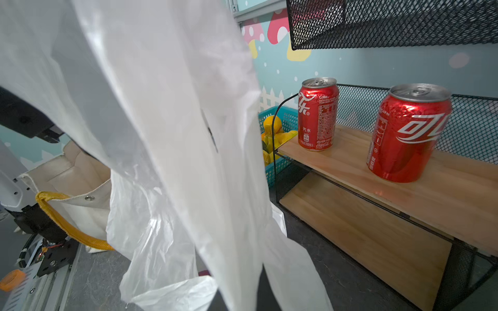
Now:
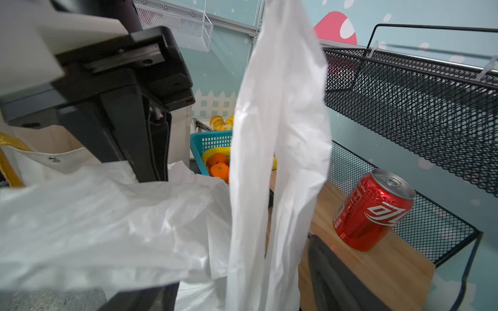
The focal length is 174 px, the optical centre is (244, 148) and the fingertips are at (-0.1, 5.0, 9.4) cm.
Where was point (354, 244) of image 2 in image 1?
[398, 178]
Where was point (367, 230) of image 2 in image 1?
[407, 156]
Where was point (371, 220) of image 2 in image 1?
[406, 142]
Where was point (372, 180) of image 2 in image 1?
[394, 99]
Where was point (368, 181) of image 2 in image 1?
[389, 102]
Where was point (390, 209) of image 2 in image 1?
[424, 120]
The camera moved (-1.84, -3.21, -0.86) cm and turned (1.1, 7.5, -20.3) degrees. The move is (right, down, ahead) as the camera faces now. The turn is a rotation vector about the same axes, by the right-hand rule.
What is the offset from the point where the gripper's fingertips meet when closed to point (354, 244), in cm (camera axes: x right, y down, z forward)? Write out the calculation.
In image 1: (398, 178)
Lens distortion: small, but non-square pixels can throw off triangulation
Depth ≈ 27.1 cm
Right of the camera ≈ 17.0 cm
Down from the camera ≈ 14.0 cm
Offset = (right, down, depth) − fingertips = (17.0, 14.0, 27.1) − (-0.1, 5.0, 9.4) = (17.1, 9.0, 17.7) cm
Would the fingertips close on that exact spot? no
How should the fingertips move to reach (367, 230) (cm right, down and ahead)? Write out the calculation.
In image 1: (407, 156)
Lens distortion: small, but non-square pixels can throw off triangulation
Depth ≈ 25.0 cm
Right of the camera ≈ 17.6 cm
Down from the camera ≈ 10.9 cm
Offset = (right, down, depth) − fingertips = (17.6, 10.9, 25.0) − (-0.1, 5.0, 9.4) = (17.7, 5.9, 15.6) cm
Would the fingertips close on that exact spot? no
